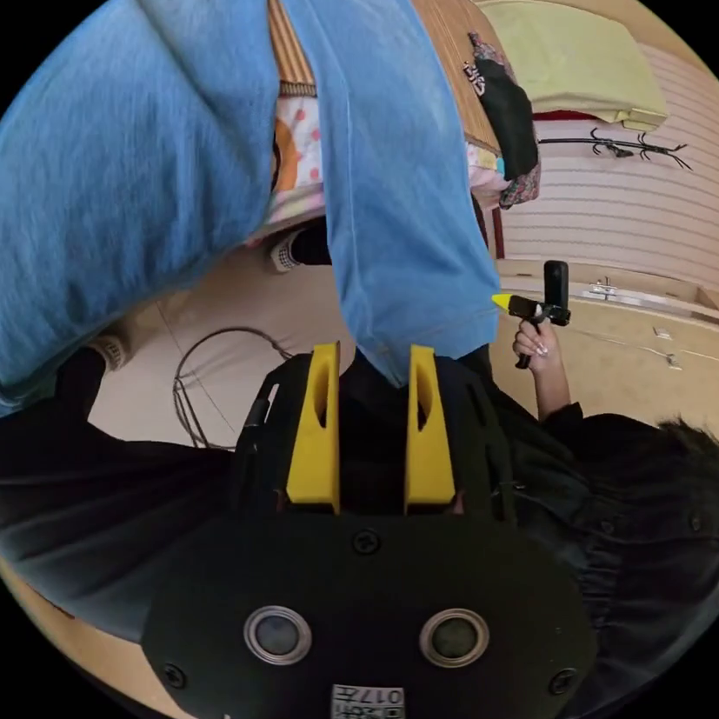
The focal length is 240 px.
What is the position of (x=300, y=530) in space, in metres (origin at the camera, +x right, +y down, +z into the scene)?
(-0.015, 0.040, 0.049)

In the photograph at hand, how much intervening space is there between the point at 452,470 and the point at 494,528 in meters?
0.023

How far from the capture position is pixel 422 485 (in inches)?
2.53

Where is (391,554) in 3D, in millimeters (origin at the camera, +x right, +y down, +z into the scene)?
(6, 43, 44)

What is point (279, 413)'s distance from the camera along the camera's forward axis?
0.281 feet

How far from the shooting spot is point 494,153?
392mm

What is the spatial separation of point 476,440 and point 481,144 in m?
0.565

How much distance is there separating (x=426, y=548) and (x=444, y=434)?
3.9 centimetres

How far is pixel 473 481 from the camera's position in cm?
6.3

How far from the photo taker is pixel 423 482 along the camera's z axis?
6.5cm

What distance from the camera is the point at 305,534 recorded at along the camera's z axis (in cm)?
4.9

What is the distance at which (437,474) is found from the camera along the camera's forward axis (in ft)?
0.218

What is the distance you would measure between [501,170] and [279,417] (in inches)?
28.64

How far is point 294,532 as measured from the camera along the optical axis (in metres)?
0.049

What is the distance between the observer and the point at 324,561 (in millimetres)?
44

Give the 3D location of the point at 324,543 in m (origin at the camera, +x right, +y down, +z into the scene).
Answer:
(-0.009, 0.042, 0.047)
